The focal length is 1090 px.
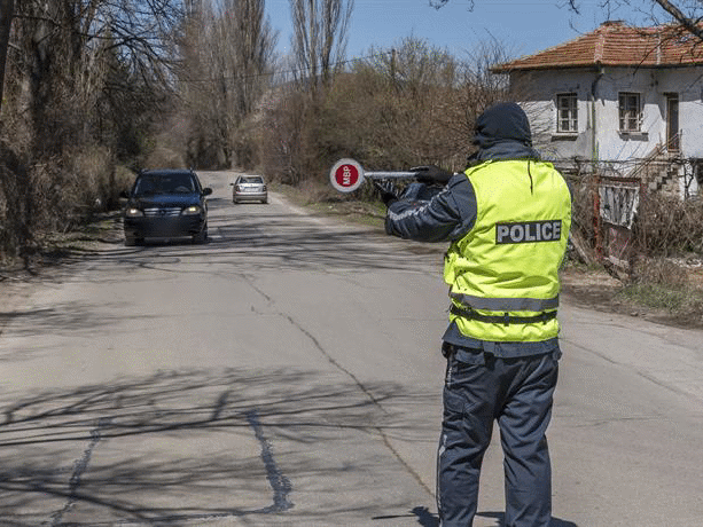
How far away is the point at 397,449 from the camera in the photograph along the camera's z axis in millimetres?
6891

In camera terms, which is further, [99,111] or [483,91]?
[99,111]

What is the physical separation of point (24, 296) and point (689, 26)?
10427 mm

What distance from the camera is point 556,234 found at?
180 inches

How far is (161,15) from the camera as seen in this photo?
84.4 feet

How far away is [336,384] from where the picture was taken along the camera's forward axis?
29.9 feet

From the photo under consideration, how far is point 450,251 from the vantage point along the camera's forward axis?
15.3ft

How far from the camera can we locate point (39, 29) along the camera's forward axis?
28920 millimetres

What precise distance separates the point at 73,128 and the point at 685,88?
66.8 feet

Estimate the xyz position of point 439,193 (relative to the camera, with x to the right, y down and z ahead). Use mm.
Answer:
(372, -297, 4570)

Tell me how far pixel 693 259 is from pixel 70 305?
31.9 ft

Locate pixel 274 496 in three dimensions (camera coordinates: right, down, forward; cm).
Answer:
(-41, 126, 585)

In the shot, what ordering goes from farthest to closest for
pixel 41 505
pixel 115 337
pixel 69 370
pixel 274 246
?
pixel 274 246
pixel 115 337
pixel 69 370
pixel 41 505

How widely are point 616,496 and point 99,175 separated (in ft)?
110

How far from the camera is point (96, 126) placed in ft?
122

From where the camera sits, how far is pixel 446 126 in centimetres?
2897

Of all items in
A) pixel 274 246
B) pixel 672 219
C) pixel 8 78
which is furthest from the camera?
pixel 8 78

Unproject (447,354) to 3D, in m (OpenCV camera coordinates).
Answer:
(0.41, 0.39, 4.60)

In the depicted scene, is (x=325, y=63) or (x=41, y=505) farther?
(x=325, y=63)

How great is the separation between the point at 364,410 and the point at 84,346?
4.18 meters

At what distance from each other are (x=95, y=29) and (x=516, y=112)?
100ft

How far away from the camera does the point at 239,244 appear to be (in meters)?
25.1
